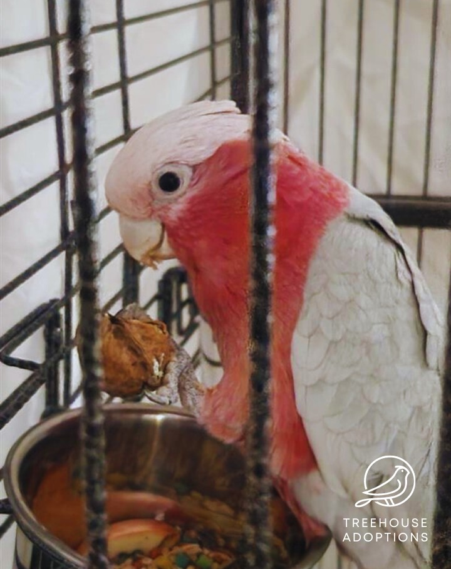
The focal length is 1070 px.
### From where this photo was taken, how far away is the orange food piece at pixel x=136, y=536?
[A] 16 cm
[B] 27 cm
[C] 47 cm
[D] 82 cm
C

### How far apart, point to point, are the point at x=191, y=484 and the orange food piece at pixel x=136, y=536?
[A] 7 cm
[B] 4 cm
B

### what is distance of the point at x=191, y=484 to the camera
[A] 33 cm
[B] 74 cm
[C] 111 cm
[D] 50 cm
D

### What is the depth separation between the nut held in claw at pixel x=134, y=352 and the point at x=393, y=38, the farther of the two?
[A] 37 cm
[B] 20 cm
B

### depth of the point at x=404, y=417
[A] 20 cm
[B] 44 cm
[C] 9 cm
B

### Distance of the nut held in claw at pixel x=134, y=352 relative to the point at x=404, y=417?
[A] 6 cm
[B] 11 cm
B

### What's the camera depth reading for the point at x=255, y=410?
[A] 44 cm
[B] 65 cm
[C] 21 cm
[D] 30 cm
D

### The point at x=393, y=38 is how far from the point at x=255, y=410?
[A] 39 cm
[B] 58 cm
A

